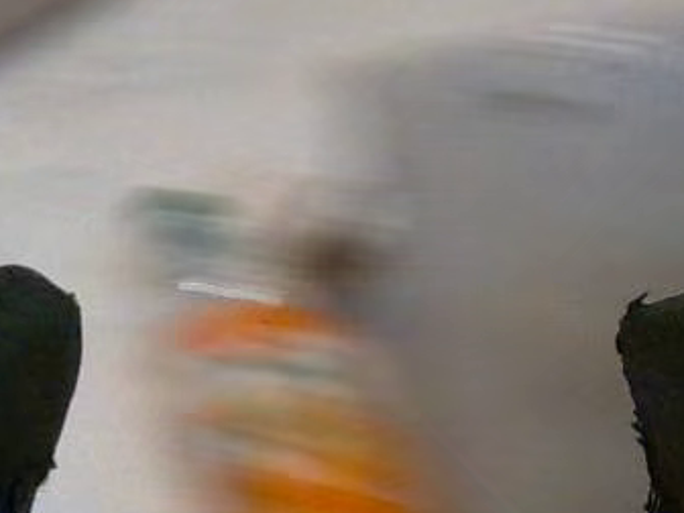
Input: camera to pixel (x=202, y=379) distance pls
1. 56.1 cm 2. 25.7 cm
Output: 2
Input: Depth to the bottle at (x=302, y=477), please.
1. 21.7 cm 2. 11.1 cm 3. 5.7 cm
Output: 1
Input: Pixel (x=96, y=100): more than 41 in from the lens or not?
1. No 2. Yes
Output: 1
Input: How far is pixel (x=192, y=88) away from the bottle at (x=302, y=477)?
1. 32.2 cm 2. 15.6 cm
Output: 1
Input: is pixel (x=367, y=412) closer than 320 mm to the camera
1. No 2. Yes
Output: 2
